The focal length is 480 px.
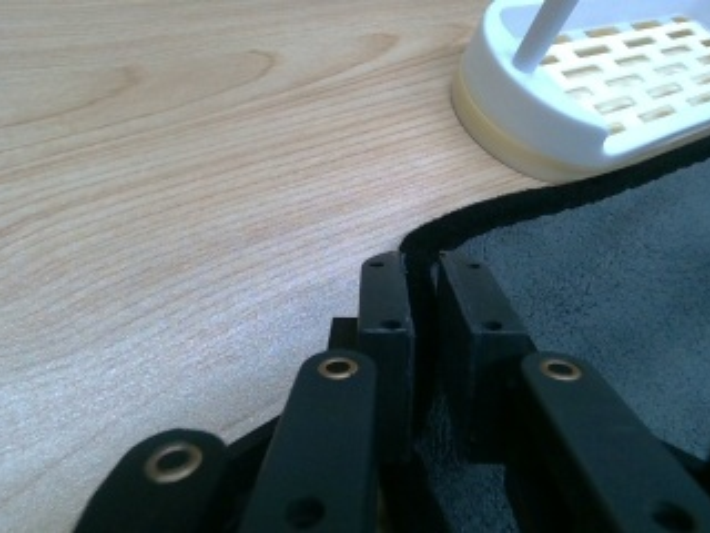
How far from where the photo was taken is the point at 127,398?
0.318 feet

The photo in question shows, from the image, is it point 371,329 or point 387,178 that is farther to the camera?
point 387,178

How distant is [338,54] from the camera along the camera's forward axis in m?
0.168

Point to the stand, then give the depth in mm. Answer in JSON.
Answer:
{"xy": [622, 89], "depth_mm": 172}

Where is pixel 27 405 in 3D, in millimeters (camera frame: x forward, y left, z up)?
(93, 62, -26)

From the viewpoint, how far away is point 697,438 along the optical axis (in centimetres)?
9.5

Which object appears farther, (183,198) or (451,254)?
(183,198)

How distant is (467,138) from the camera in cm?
15.9

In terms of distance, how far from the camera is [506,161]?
0.505ft

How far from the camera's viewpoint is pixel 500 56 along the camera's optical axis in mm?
140

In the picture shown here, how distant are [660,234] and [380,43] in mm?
115

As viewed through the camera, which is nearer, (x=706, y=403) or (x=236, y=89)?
(x=706, y=403)

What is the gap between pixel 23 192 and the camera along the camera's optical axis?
0.116 meters

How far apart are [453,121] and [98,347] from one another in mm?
125

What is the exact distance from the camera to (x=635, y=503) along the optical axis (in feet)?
0.150

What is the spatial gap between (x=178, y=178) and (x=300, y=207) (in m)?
0.032

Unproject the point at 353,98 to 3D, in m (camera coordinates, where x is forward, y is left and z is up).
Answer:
(0.157, 0.000, 0.055)

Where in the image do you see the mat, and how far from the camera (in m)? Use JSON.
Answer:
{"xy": [680, 276], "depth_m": 0.127}

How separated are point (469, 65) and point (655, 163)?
0.077m
